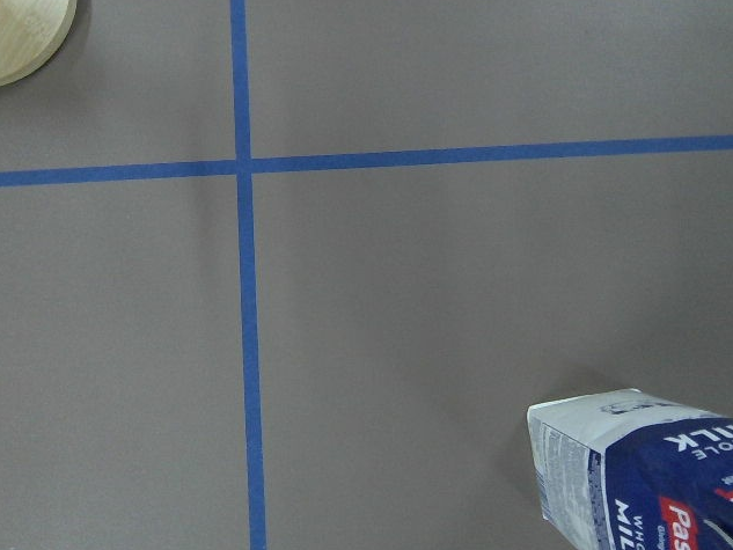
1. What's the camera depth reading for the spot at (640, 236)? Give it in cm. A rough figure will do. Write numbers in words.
thirty-five centimetres
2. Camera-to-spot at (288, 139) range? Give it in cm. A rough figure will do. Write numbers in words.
thirty-five centimetres
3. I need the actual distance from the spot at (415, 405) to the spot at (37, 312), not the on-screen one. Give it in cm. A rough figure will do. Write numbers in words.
twenty-five centimetres
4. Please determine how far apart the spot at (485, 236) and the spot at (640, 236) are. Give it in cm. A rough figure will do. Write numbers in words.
ten centimetres
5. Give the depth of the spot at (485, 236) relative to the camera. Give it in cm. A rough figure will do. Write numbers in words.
thirty-five centimetres
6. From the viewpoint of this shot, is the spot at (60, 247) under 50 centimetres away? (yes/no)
yes
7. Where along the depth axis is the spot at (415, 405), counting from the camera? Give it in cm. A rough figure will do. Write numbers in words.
thirty-four centimetres
